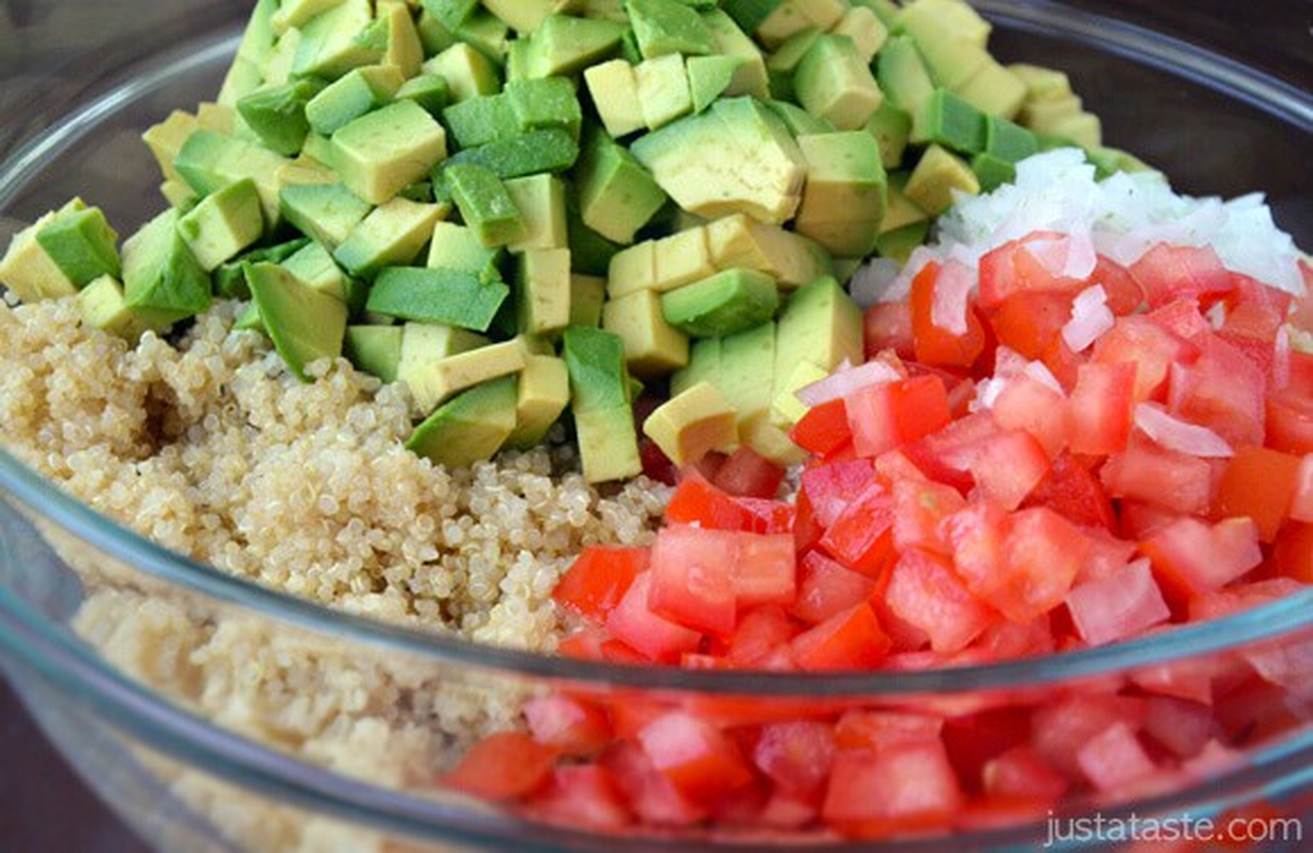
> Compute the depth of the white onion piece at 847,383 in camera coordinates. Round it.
30 centimeters
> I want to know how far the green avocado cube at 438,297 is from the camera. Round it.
31 centimeters
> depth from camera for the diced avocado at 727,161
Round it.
32 centimeters
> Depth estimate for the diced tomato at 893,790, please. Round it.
24 centimeters
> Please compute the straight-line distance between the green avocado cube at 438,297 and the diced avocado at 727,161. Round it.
4 centimeters
